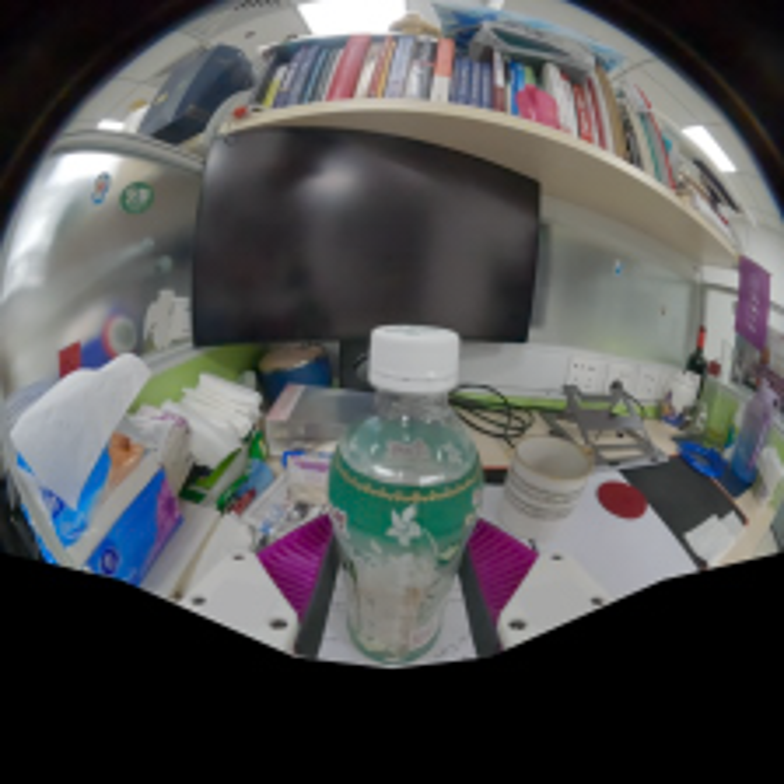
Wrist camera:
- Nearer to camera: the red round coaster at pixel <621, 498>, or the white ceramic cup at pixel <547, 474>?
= white ceramic cup
